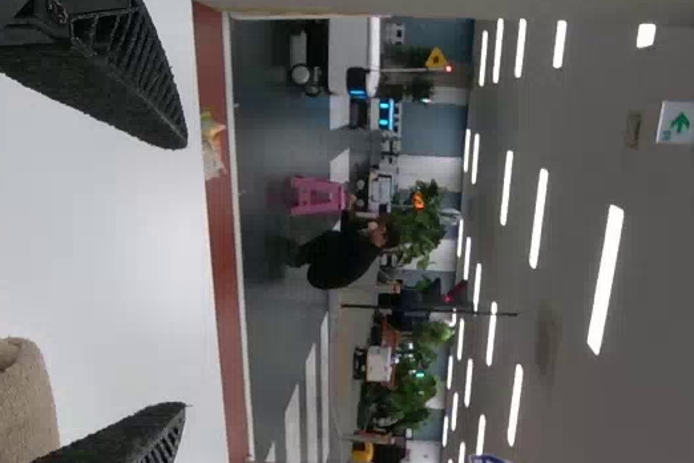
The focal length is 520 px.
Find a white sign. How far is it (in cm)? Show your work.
Location: (680, 123)
Edge pixels: (679, 144), (682, 101)
Apparent span = √((682 − 679)² + (144 − 101)²) = 43 px
Real span ≈ 23.1 cm
Depth = focal length × real span ÷ apparent span = 520 × 23.1 ÷ 43 = 279.3 cm
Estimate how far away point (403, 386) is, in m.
10.998
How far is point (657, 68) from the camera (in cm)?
358.6
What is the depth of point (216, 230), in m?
2.857
